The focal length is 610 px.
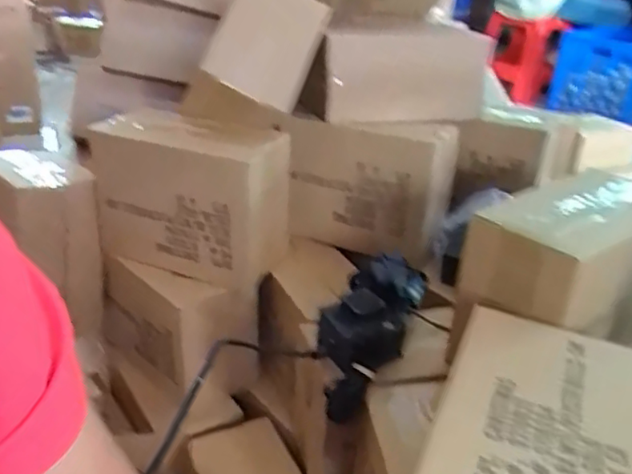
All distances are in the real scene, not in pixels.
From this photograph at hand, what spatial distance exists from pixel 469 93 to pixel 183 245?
546mm

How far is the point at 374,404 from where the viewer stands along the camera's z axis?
633mm

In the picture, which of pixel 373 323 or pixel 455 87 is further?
pixel 455 87

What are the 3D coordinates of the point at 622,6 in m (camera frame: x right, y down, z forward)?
(1.125, -0.848, 2.274)

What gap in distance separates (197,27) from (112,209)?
1.071ft

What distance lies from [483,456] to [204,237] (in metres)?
0.459

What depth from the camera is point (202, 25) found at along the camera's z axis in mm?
935

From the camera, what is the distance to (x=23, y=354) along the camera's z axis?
0.225 metres

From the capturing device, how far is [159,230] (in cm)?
78.6

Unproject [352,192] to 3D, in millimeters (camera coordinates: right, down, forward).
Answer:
(51, -62, 854)

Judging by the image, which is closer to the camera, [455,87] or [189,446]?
[189,446]

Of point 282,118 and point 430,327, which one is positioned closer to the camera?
point 430,327

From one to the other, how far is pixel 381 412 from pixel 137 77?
0.702 meters

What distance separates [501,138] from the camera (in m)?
0.891

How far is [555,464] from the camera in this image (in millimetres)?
407

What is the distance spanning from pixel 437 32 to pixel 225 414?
61.2 centimetres

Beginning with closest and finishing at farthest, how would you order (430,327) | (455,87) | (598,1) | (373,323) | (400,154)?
(373,323) < (430,327) < (400,154) < (455,87) < (598,1)

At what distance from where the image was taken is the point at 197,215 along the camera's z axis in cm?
75.6

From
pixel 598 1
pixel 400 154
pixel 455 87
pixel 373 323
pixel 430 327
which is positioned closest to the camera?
pixel 373 323

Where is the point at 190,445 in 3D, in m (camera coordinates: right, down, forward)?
(-0.156, 0.259, 0.759)

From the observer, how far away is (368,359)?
620mm

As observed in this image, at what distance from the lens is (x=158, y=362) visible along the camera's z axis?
85.4 cm
